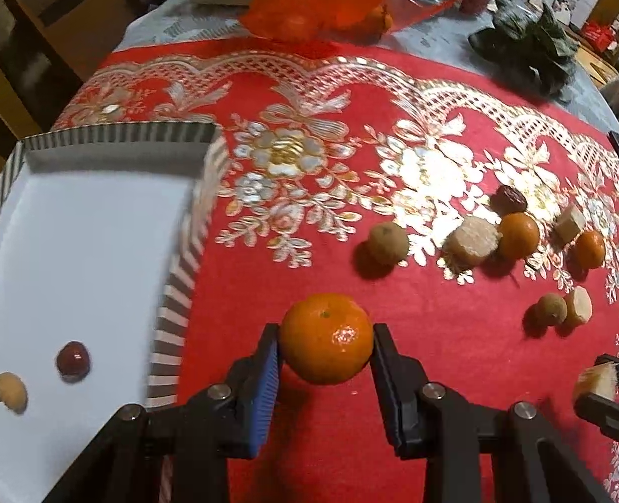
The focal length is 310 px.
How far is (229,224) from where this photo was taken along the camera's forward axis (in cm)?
19.2

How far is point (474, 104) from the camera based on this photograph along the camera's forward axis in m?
0.253

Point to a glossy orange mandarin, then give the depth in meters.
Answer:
[325, 339], 0.098 meters

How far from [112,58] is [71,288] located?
11.99 inches

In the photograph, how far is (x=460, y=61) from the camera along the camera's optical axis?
294mm

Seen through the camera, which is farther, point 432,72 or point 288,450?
point 432,72

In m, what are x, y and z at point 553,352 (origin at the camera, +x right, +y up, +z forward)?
(0.176, -0.074, 0.163)

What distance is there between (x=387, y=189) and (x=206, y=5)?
410 millimetres

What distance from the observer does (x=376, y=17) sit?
0.882 feet

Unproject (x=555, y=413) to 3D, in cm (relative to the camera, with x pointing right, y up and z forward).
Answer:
(17.5, -11.8, 14.5)

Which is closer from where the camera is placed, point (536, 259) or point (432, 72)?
point (536, 259)

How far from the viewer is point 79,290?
16.8cm

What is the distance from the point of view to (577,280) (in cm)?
18.4

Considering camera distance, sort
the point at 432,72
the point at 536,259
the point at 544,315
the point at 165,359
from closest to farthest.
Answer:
the point at 165,359, the point at 544,315, the point at 536,259, the point at 432,72

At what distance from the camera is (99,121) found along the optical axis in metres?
0.231

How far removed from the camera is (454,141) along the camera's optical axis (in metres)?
0.229

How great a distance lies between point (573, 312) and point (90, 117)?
459mm

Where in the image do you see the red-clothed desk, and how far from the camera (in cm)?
(250, 317), 17.0 cm

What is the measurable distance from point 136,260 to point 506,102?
0.380 meters
